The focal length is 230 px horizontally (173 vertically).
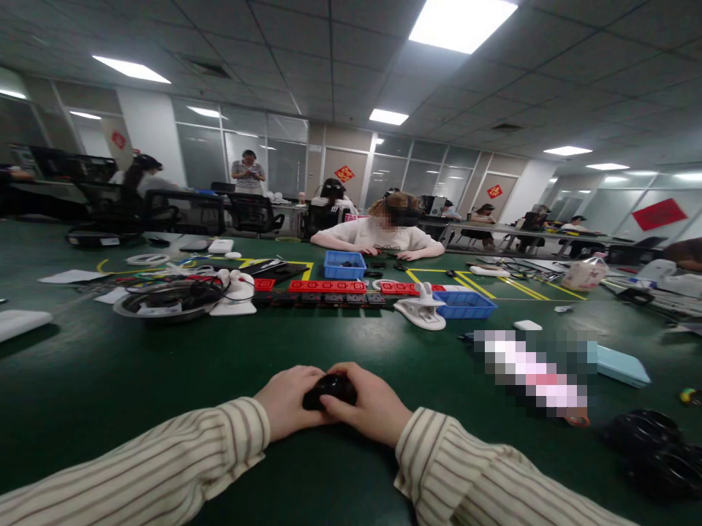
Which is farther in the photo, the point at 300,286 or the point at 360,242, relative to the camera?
the point at 360,242

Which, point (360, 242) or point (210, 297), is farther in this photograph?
point (360, 242)

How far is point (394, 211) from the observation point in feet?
3.281

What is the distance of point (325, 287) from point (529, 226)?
14.865ft

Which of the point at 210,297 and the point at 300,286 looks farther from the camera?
the point at 300,286

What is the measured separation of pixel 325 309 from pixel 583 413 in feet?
1.599

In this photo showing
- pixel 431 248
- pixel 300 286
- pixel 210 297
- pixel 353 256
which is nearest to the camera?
pixel 210 297

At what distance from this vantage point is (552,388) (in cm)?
31.5

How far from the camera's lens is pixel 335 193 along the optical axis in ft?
7.736

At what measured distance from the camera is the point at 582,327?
55.2cm

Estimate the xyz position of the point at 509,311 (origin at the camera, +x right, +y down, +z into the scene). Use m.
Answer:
(0.443, 0.182, 0.598)

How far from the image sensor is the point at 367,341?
0.443 metres

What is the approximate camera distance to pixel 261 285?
0.575 m

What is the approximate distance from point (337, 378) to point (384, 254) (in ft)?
2.709

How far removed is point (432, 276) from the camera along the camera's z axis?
83.1 cm

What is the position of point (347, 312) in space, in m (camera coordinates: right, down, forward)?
(-0.006, 0.157, 0.538)

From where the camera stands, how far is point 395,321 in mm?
519

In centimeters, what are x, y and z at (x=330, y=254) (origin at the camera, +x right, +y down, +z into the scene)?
(-7.5, -4.3, 86.9)

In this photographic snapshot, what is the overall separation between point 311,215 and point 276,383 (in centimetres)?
249.6

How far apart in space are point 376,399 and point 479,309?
41.1 cm

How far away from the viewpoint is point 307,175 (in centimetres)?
531.6

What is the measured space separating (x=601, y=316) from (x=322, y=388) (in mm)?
888

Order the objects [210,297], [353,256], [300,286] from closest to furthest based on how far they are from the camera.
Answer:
[210,297] → [300,286] → [353,256]
